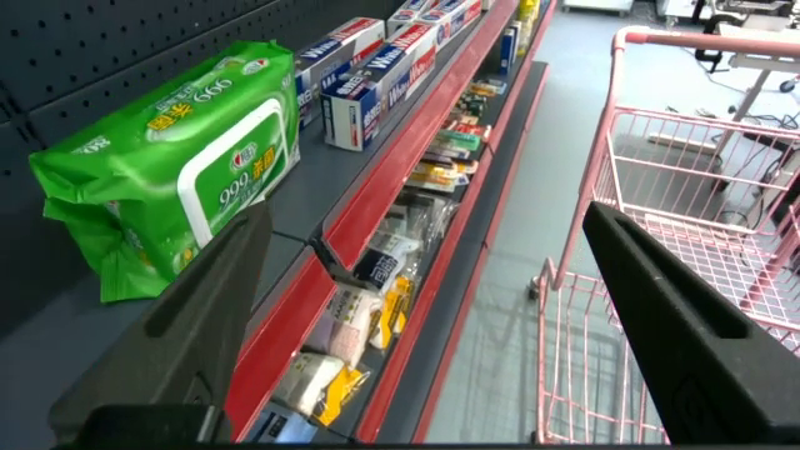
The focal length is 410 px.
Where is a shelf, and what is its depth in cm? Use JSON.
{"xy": [363, 214], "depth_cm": 36.7}
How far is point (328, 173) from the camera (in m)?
0.38
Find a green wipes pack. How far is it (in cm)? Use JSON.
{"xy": [175, 163], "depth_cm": 24.8}
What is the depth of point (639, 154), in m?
2.03
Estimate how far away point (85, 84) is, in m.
0.41
